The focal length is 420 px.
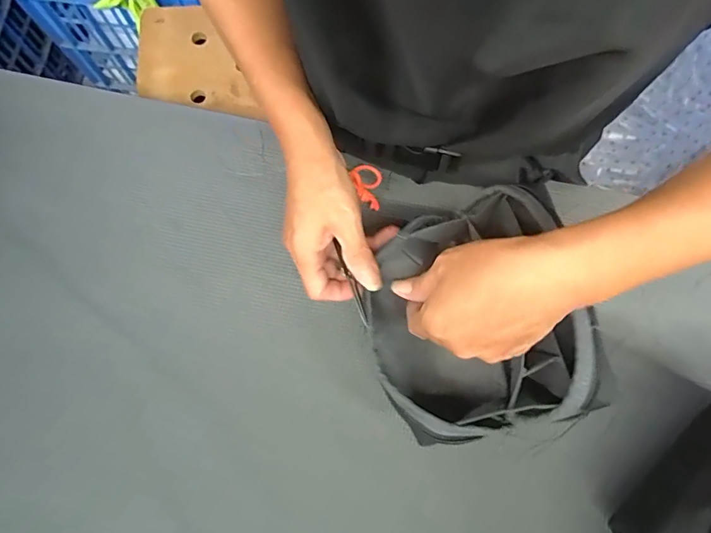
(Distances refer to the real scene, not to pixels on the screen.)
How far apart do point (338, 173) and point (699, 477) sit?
30.1 centimetres

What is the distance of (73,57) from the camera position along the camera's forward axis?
1.065 metres

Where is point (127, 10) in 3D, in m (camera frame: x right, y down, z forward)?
(-0.461, -0.517, 0.854)

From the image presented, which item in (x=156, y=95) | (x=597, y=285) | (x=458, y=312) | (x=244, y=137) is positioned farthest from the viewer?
(x=156, y=95)

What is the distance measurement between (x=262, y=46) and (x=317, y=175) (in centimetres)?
9.3

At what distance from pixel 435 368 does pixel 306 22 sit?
0.249 m

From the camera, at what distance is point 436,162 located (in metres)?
0.339

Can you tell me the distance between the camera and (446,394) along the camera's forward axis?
32.0 centimetres

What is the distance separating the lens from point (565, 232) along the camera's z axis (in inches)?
8.34

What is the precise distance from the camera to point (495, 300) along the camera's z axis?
0.227 metres

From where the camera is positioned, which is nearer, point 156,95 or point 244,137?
point 244,137

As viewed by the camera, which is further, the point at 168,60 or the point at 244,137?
the point at 168,60

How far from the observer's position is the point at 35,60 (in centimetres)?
115.2

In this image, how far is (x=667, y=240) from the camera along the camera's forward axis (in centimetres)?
19.8

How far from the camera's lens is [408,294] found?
0.963 ft

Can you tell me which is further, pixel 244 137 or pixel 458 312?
pixel 244 137

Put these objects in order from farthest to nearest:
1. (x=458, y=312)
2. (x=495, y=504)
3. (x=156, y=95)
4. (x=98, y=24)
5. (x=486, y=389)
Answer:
(x=98, y=24)
(x=156, y=95)
(x=495, y=504)
(x=486, y=389)
(x=458, y=312)

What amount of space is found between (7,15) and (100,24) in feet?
1.066

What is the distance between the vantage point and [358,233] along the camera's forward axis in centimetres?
29.0

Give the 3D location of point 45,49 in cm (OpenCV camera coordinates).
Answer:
(-86.8, -60.8, 118.6)

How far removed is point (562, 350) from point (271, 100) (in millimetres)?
257

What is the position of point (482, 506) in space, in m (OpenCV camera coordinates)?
(0.112, 0.211, 0.373)
